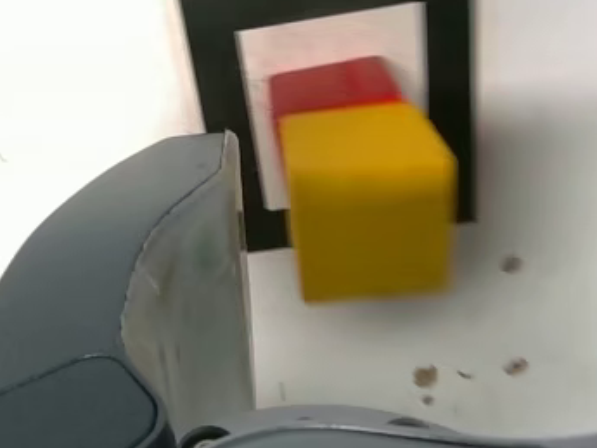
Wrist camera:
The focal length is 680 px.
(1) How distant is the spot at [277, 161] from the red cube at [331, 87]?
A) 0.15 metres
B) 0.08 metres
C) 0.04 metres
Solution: C)
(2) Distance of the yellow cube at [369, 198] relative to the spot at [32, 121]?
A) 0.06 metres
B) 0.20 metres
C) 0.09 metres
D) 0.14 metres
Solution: D)
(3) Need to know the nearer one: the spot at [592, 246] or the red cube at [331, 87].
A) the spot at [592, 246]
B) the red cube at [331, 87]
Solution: B)
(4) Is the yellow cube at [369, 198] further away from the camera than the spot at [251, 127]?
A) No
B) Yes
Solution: A)
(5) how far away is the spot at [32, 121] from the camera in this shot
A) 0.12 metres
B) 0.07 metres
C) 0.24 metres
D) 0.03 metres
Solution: C)
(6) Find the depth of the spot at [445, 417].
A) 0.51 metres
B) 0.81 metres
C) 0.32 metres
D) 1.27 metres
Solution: C)
